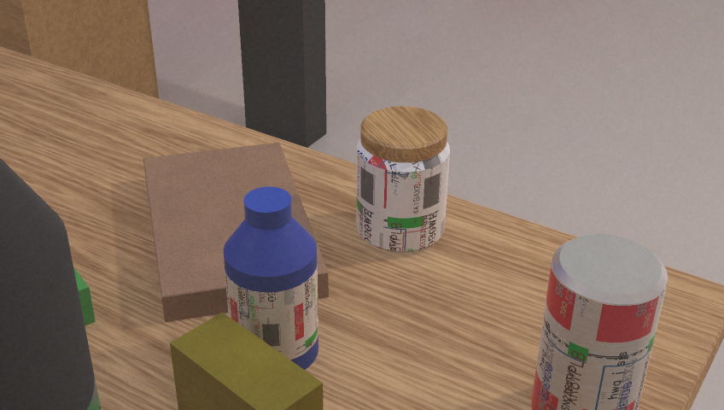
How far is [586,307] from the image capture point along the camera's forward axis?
1.785 ft

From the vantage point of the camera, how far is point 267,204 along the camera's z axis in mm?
605

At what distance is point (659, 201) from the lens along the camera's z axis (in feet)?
6.574

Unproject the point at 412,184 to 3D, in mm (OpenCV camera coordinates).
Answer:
(38, -16, 733)

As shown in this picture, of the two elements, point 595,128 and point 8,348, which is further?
point 595,128

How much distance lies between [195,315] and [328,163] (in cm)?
23.8

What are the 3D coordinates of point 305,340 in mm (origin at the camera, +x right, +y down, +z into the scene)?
(-38, 90, 647)

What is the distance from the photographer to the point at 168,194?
799 mm

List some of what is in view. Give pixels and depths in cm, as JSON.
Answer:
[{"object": "jar", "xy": [402, 178], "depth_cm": 73.0}]

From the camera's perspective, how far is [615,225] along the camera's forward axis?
1.926 m

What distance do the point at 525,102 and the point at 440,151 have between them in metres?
1.682

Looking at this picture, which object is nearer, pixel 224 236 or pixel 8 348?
pixel 8 348

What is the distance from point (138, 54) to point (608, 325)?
186.8 cm

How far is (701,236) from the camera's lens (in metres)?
1.900

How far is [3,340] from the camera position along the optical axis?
358mm

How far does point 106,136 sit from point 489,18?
2036 mm

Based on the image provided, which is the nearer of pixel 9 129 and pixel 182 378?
pixel 182 378

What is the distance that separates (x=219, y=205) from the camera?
2.577ft
